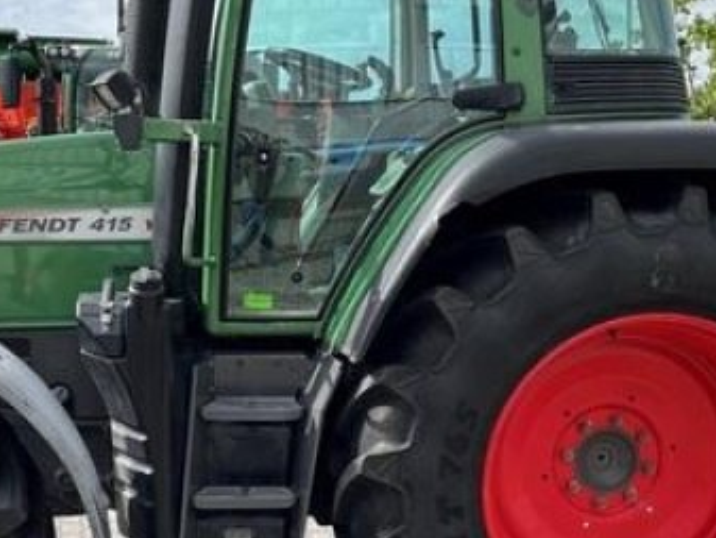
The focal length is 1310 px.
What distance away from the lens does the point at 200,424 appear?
11.9ft

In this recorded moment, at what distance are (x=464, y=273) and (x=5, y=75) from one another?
9115 millimetres

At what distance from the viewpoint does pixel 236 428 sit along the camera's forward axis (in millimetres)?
3628

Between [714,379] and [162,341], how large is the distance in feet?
5.04

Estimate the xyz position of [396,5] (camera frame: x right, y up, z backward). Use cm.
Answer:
(10, 72, -369)

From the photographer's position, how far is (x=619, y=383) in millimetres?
3682

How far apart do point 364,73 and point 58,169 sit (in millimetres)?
968

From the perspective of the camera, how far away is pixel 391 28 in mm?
3694

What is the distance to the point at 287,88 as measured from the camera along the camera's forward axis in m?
3.68

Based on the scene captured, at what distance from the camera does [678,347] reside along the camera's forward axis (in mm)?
3621

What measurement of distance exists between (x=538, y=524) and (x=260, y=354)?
915 millimetres

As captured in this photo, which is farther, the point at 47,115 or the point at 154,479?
the point at 47,115

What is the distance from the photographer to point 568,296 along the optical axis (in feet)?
10.9

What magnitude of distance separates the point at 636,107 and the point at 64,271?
174 cm

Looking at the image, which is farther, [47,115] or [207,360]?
[47,115]

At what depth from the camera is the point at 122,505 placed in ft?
12.3

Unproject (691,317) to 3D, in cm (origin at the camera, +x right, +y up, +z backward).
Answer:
(86, -13, -345)

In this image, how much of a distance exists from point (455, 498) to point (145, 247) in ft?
4.24

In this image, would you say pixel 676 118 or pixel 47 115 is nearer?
pixel 676 118

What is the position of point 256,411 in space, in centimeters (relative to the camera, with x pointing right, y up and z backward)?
(-28, -40, -362)

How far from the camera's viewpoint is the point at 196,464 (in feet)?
11.8
